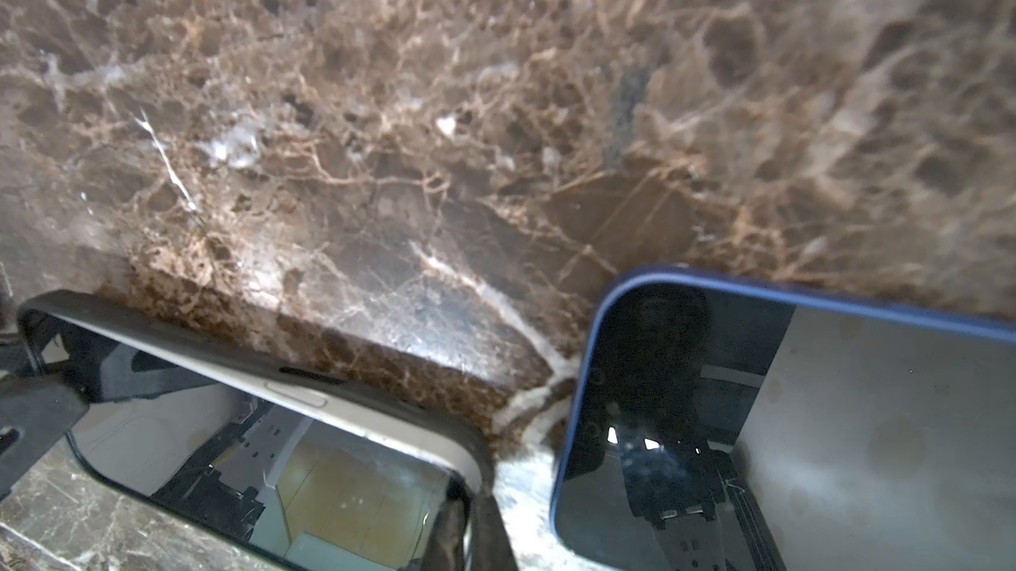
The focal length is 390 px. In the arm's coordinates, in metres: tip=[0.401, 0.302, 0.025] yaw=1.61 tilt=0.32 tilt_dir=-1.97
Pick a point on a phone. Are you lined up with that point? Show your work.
Phone: at (792, 467)
Spot straight below the gripper: (480, 469)
Offset right in the picture ≈ 0.065 m
Offset up in the picture ≈ 0.024 m
Picture right, in the arm's axes = (cos(yaw), sin(yaw)) = (cos(1.61), sin(1.61)) = (-0.039, 0.999)
Picture up, in the arm's axes = (-sin(yaw), cos(yaw)) = (-0.999, -0.039)
Move = offset right × picture right + offset up × picture up = 0.065 × (-0.039, 0.999) + 0.024 × (-0.999, -0.039) = (-0.027, 0.064) m
New position = tip + move = (0.401, 0.302) + (-0.027, 0.064) = (0.374, 0.366) m
Distance to move = √((-0.027)² + 0.064²) = 0.069 m
Lined up (within 0.02 m)? 0.069 ≥ 0.02, so no
